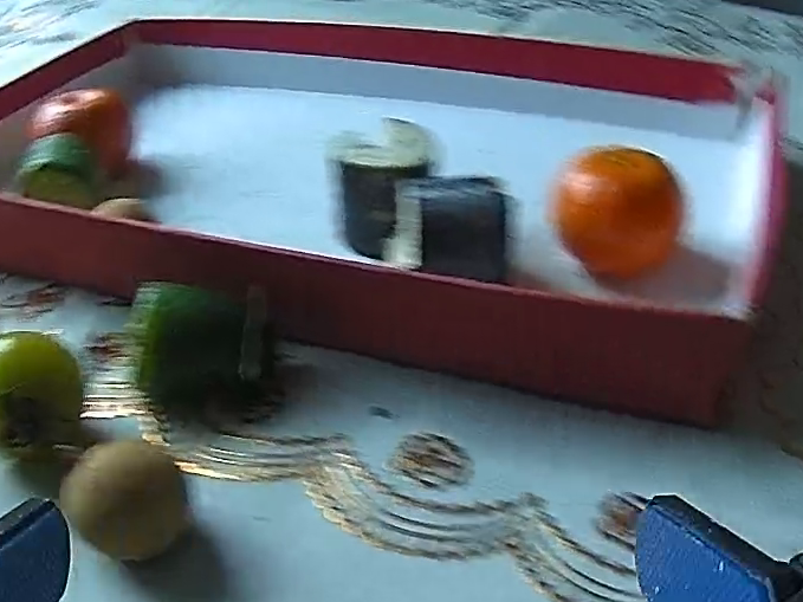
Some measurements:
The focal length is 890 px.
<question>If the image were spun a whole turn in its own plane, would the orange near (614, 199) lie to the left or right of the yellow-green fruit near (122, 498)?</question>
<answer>right</answer>
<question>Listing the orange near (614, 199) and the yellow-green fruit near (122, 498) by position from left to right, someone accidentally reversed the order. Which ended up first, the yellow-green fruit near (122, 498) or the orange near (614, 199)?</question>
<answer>the orange</answer>
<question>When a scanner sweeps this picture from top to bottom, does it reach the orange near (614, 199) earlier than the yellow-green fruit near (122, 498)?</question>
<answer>yes</answer>
